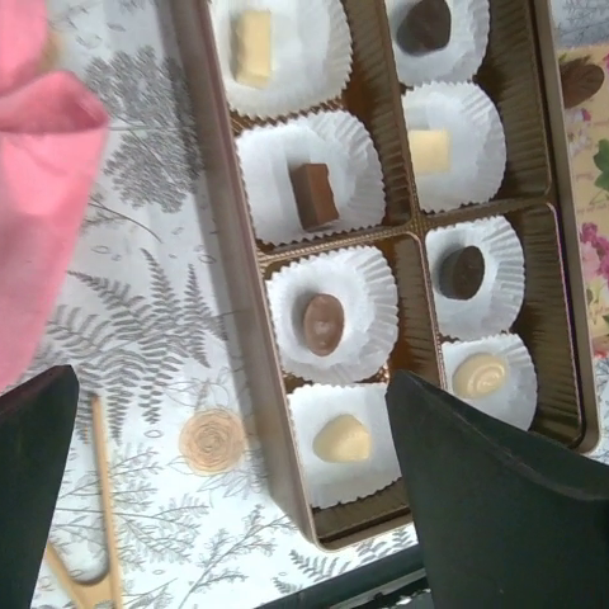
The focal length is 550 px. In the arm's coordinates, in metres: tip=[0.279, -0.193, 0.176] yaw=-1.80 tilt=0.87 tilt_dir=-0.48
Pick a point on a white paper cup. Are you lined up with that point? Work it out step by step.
White paper cup: pixel (345, 273)
Spot straight below the gripper: (153, 330)
Gap right in the image ≈ 0.111 m
Gap up in the image ≈ 0.033 m
Image right, in the arm's axes = (cos(yaw), sin(yaw)) = (cos(-1.80), sin(-1.80)) = (-0.227, -0.974)
Image up, in the arm's axes = (-sin(yaw), cos(yaw)) = (0.974, -0.227)
Move = gap right × image right + gap up × image up = 0.111 × (-0.227, -0.974) + 0.033 × (0.974, -0.227) = (0.007, -0.116) m
Target = tip + move = (0.279, -0.193) + (0.007, -0.116) = (0.286, -0.309) m
Distance to move = √(0.007² + (-0.116)²) = 0.116 m
Lined up (within 0.02 m)? 0.116 ≥ 0.02, so no
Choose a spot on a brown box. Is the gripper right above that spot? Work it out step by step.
Brown box: pixel (518, 76)
Spot straight below the gripper: (153, 330)
Gap right in the image ≈ 0.213 m
Gap up in the image ≈ 0.152 m
Image right, in the arm's axes = (cos(yaw), sin(yaw)) = (cos(-1.80), sin(-1.80)) = (-0.227, -0.974)
Image up, in the arm's axes = (-sin(yaw), cos(yaw)) = (0.974, -0.227)
Move = gap right × image right + gap up × image up = 0.213 × (-0.227, -0.974) + 0.152 × (0.974, -0.227) = (0.100, -0.242) m
Target = tip + move = (0.279, -0.193) + (0.100, -0.242) = (0.379, -0.435) m
Distance to move = √(0.100² + (-0.242)²) = 0.262 m
Lined up (within 0.02 m)? 0.262 ≥ 0.02, so no
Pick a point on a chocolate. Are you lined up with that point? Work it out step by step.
Chocolate: pixel (462, 269)
Spot straight below the gripper: (153, 330)
Gap right in the image ≈ 0.193 m
Gap up in the image ≈ 0.037 m
Image right, in the arm's axes = (cos(yaw), sin(yaw)) = (cos(-1.80), sin(-1.80)) = (-0.227, -0.974)
Image up, in the arm's axes = (-sin(yaw), cos(yaw)) = (0.974, -0.227)
Move = gap right × image right + gap up × image up = 0.193 × (-0.227, -0.974) + 0.037 × (0.974, -0.227) = (-0.008, -0.196) m
Target = tip + move = (0.279, -0.193) + (-0.008, -0.196) = (0.271, -0.389) m
Distance to move = √((-0.008)² + (-0.196)²) = 0.196 m
Lined up (within 0.02 m)? 0.196 ≥ 0.02, so no
